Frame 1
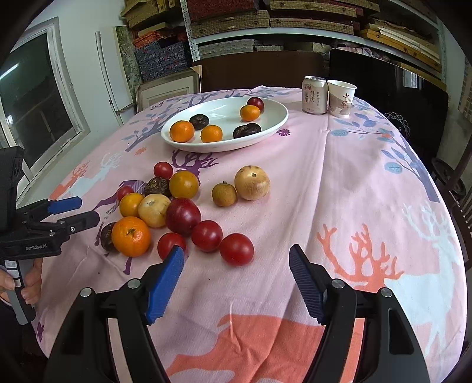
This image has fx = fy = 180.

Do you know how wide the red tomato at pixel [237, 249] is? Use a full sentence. The real width of the red tomato at pixel [237, 249] is roughly 1.2 inches.
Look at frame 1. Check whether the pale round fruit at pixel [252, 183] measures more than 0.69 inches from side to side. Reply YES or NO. YES.
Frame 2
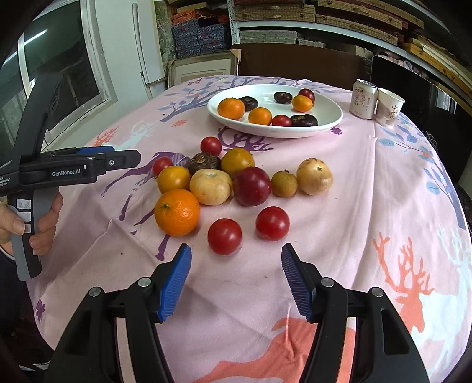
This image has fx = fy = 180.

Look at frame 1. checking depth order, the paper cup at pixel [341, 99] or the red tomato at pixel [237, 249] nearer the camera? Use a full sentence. Between the paper cup at pixel [341, 99] and the red tomato at pixel [237, 249], the lens is nearest to the red tomato.
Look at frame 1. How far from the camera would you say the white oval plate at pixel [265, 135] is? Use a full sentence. Looking through the camera, the white oval plate at pixel [265, 135] is about 10.5 inches away.
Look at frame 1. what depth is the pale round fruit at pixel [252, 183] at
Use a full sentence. The pale round fruit at pixel [252, 183] is at a depth of 7.7 inches.
